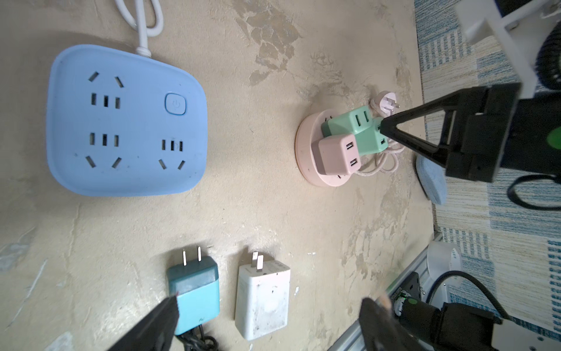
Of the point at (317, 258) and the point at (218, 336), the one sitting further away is the point at (317, 258).
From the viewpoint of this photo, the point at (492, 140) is 14.7 centimetres away.
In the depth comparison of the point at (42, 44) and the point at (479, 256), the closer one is the point at (42, 44).
